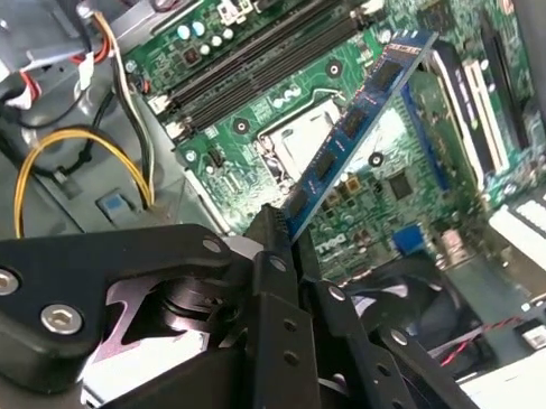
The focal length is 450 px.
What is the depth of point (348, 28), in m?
0.29
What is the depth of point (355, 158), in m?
0.34
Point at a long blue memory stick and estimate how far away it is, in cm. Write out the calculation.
Position in the image: (400, 56)
Endpoints: (287, 221), (419, 30)
Size in pixels = √((419 - 287)² + (221 - 30)²) = 232 px
Real size ≈ 7.6 cm
Distance = focal length · real size / size in pixels = 450 · 7.6 / 232 = 14.7 cm
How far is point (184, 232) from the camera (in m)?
0.12
